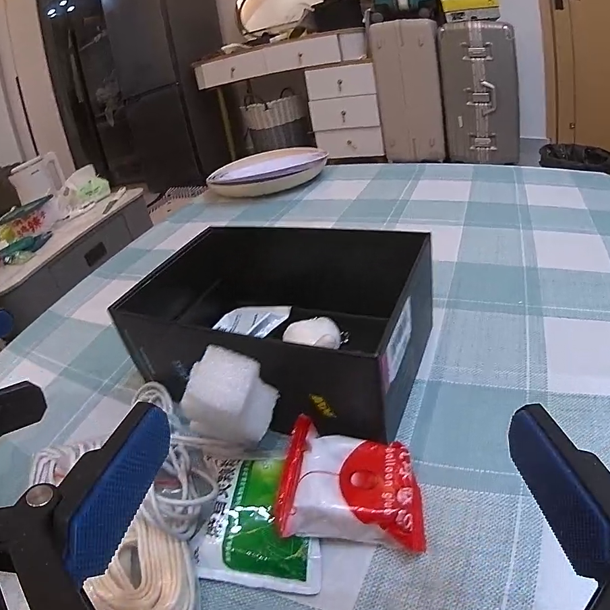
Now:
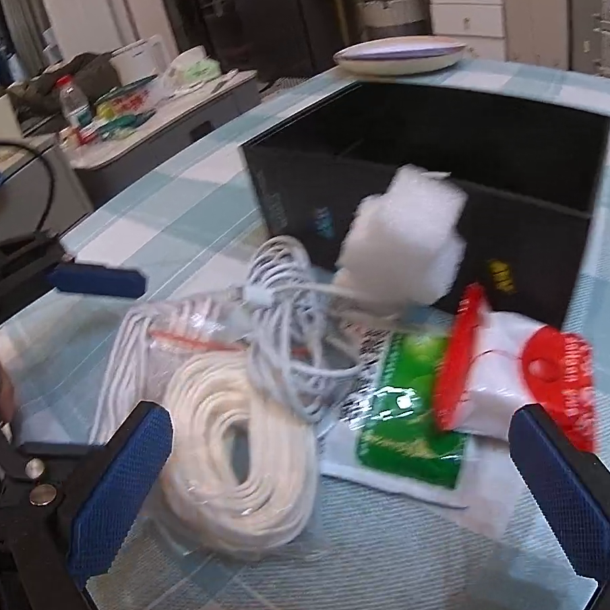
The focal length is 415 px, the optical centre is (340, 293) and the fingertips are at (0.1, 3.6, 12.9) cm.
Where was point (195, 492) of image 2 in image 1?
[103, 598]
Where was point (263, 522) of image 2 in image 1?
out of view
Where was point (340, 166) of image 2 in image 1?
[182, 329]
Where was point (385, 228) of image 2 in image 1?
[201, 395]
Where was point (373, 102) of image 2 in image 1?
[224, 247]
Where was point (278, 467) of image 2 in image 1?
[162, 575]
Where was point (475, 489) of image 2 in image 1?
[323, 579]
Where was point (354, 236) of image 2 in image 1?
[184, 399]
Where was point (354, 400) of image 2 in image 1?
[215, 519]
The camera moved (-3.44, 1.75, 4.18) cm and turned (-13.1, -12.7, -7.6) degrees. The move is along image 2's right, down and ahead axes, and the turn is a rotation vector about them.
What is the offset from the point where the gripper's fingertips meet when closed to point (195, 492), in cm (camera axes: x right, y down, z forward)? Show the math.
Same point in image 1: (103, 598)
Lens distortion: too large to triangulate
Estimated depth ≈ 11.5 cm
Right of the camera ≈ -4.6 cm
Down from the camera ≈ 6.3 cm
From the fingertips = (right, down, depth) - fingertips = (-4.6, 6.3, 11.5) - (0.1, 3.6, 12.9) = (-4.7, 2.7, -1.4) cm
Between the fingers? no
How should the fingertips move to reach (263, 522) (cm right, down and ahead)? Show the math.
Same point in image 1: out of view, so can't triangulate
Estimated depth ≈ 11.6 cm
Right of the camera ≈ -2.5 cm
Down from the camera ≈ 7.3 cm
From the fingertips = (right, down, depth) - fingertips = (-2.5, 7.3, 11.6) - (0.1, 3.6, 12.9) = (-2.6, 3.7, -1.3) cm
Between the fingers? no
